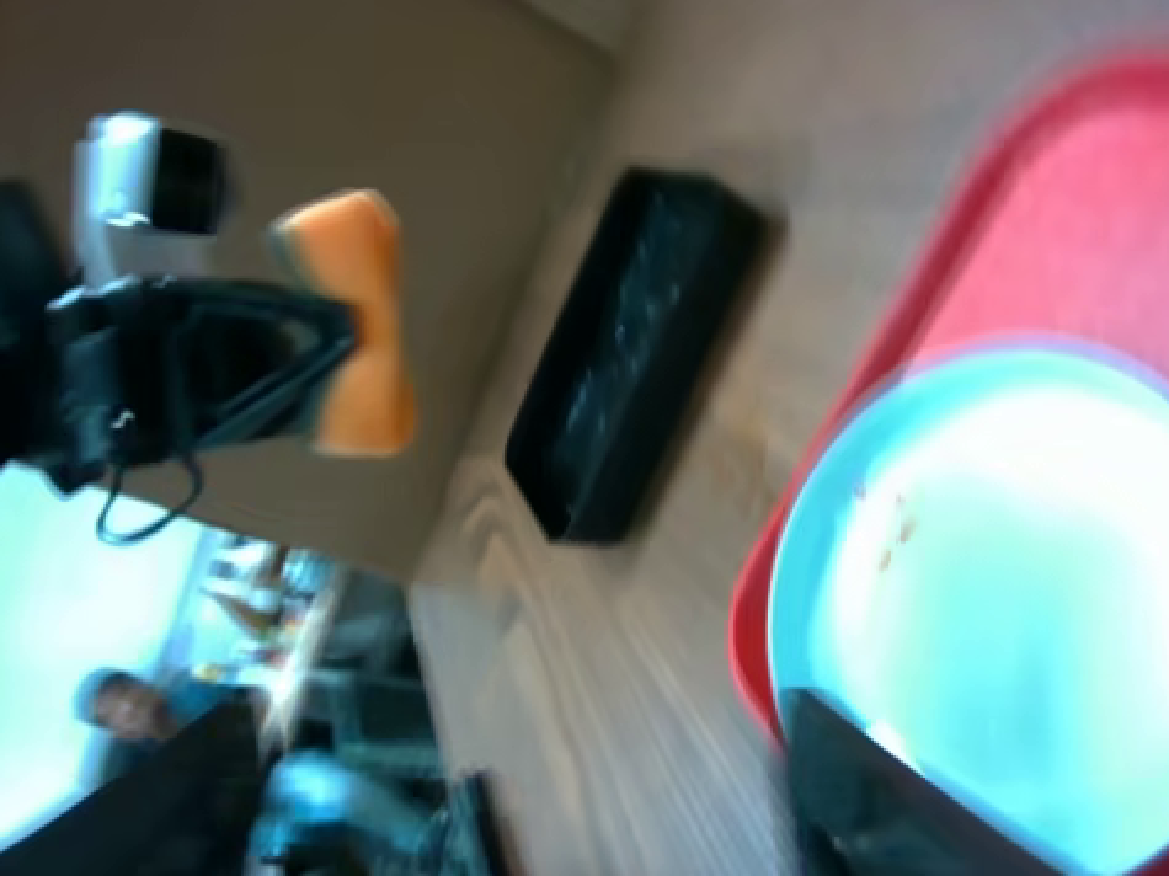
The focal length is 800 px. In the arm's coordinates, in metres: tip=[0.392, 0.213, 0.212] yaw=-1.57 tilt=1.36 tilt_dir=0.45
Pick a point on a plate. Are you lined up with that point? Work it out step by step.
Plate: pixel (1020, 609)
Going straight down, the gripper lands: right of the image
Offset right in the image ≈ -0.066 m
Offset up in the image ≈ 0.089 m
Image right, in the arm's axes = (cos(yaw), sin(yaw)) = (cos(-1.57), sin(-1.57)) = (0.001, -1.000)
Image up, in the arm's axes = (-sin(yaw), cos(yaw)) = (1.000, 0.001)
Move = offset right × image right + offset up × image up = -0.066 × (0.001, -1.000) + 0.089 × (1.000, 0.001) = (0.089, 0.066) m
Target = tip + move = (0.392, 0.213) + (0.089, 0.066) = (0.481, 0.279) m
Distance to move = √(0.089² + 0.066²) = 0.111 m
Lined up (within 0.02 m)? 0.111 ≥ 0.02, so no
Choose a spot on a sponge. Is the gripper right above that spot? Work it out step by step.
Sponge: pixel (338, 234)
Going straight down, the gripper lands: right of the image
Offset right in the image ≈ -0.110 m
Offset up in the image ≈ 0.198 m
Image right, in the arm's axes = (cos(yaw), sin(yaw)) = (cos(-1.57), sin(-1.57)) = (0.001, -1.000)
Image up, in the arm's axes = (-sin(yaw), cos(yaw)) = (1.000, 0.001)
Move = offset right × image right + offset up × image up = -0.110 × (0.001, -1.000) + 0.198 × (1.000, 0.001) = (0.198, 0.110) m
Target = tip + move = (0.392, 0.213) + (0.198, 0.110) = (0.590, 0.323) m
Distance to move = √(0.198² + 0.110²) = 0.227 m
Lined up (within 0.02 m)? 0.227 ≥ 0.02, so no
